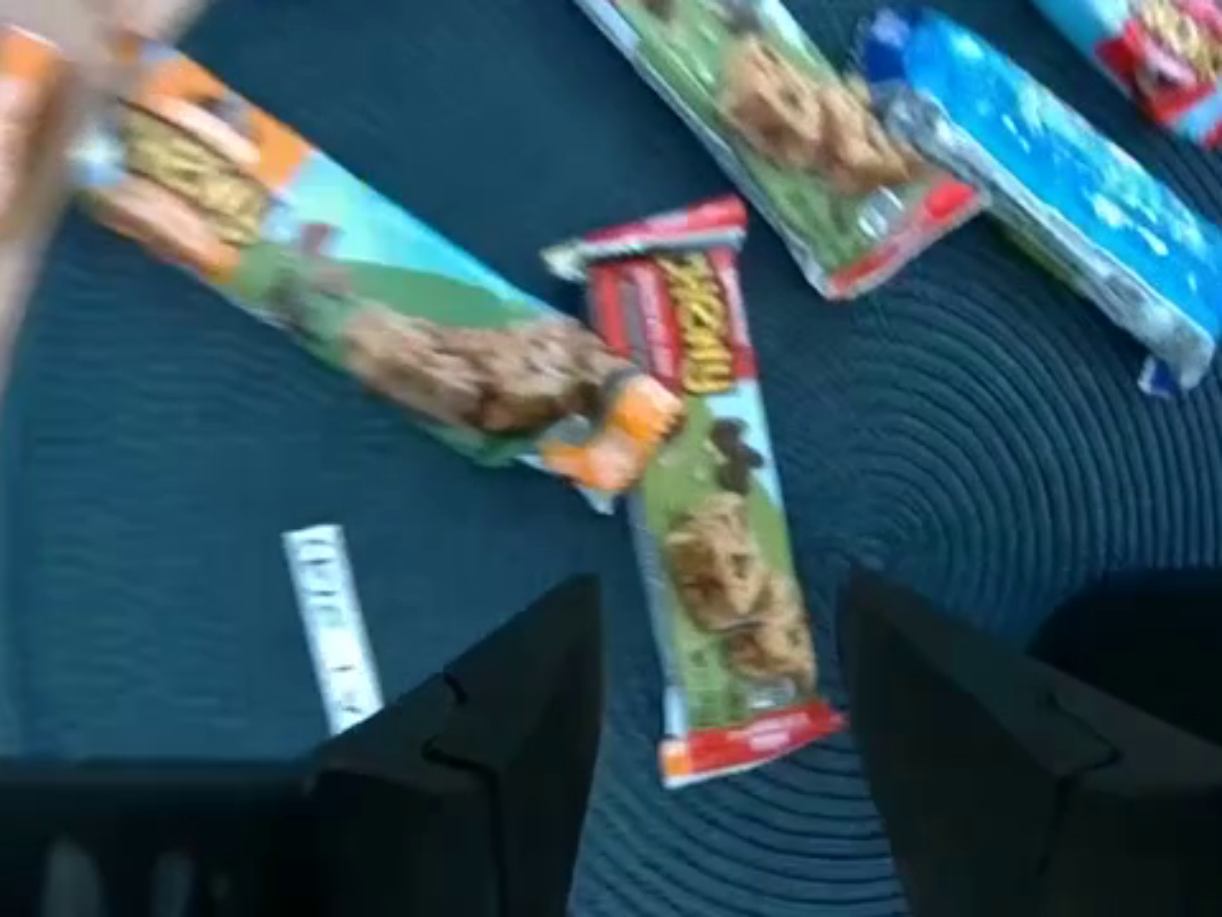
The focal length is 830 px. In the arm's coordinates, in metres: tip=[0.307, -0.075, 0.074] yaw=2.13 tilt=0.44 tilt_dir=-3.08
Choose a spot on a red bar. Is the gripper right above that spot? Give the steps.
Red bar: at (711, 497)
Where the gripper would land: (626, 567)
Error right in the picture ≈ 0.016 m
Error up in the picture ≈ 0.015 m
Picture right, in the arm's axes = (cos(yaw), sin(yaw)) = (cos(2.13), sin(2.13)) = (-0.531, 0.848)
Picture up, in the arm's axes = (-sin(yaw), cos(yaw)) = (-0.848, -0.531)
Move = error right × picture right + error up × picture up = 0.016 × (-0.531, 0.848) + 0.015 × (-0.848, -0.531) = (-0.021, 0.006) m
Goal = tip + move = (0.307, -0.075) + (-0.021, 0.006) = (0.286, -0.069) m
Distance to move = √((-0.021)² + 0.006²) = 0.022 m
Lined up (within 0.02 m)? 0.022 ≥ 0.02, so no
